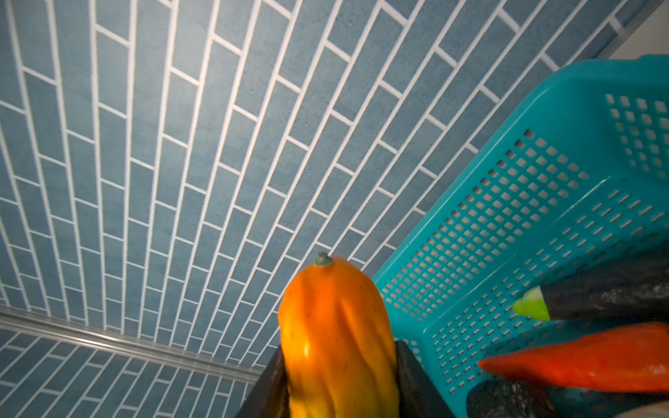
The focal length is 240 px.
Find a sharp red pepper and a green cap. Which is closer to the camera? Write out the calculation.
Sharp red pepper: pixel (616, 360), depth ≈ 15.3 cm
Green cap: pixel (530, 305), depth ≈ 22.4 cm
Depths: 15.3 < 22.4
Closer to the camera: sharp red pepper
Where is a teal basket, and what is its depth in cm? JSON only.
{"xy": [558, 198], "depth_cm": 24.2}
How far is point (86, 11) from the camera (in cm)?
27.6
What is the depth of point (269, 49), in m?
0.298
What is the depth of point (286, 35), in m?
0.290
